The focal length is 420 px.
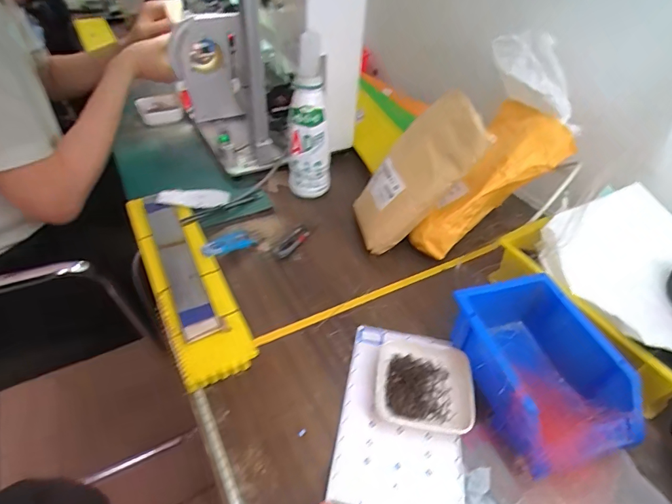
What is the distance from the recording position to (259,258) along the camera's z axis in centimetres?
59.9

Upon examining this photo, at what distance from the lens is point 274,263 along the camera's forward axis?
59.1 centimetres

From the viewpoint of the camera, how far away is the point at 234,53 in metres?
0.78

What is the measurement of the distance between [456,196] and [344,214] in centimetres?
17.3

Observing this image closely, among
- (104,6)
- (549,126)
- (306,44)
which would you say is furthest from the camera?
(104,6)

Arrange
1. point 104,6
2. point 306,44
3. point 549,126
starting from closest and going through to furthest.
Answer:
point 549,126, point 306,44, point 104,6

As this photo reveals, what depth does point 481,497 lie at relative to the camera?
37.8 cm

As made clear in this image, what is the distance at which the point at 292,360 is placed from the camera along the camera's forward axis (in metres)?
0.48

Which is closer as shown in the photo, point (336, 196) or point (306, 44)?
point (306, 44)

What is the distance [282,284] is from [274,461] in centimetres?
22.9

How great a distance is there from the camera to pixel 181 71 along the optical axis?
0.88m

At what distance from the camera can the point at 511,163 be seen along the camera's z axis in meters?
0.55

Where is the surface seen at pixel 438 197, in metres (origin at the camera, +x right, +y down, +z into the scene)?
(0.137, -0.073, 0.561)

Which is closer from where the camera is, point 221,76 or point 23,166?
point 23,166

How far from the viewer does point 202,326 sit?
1.577ft

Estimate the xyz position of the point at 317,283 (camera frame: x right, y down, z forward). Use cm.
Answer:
(-2.4, 4.3, 56.5)

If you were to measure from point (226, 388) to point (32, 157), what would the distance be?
0.40 meters

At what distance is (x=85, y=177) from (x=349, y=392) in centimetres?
49.7

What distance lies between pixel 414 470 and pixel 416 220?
0.32 metres

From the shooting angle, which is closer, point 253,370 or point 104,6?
point 253,370

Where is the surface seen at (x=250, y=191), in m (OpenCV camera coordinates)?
(-0.146, -0.103, 0.716)

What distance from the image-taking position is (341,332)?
1.671 ft

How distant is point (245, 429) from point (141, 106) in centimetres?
77.8
